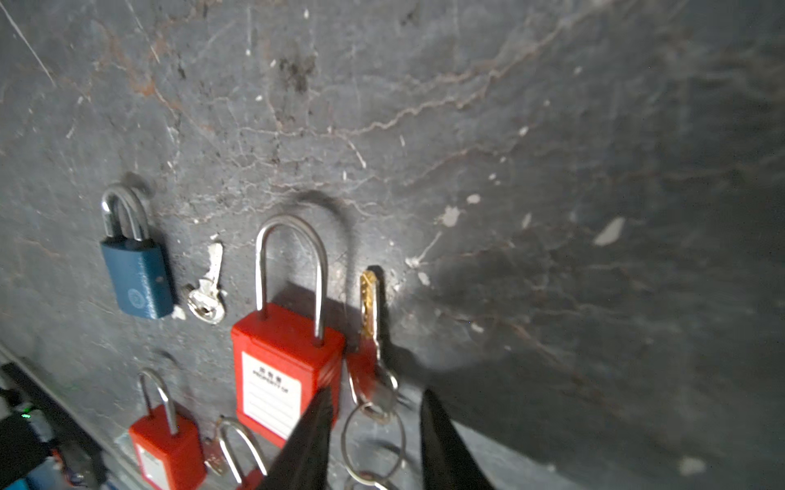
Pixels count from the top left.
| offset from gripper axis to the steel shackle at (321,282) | left by 18 mm, up by 33 mm |
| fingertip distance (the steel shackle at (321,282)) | 42 mm |
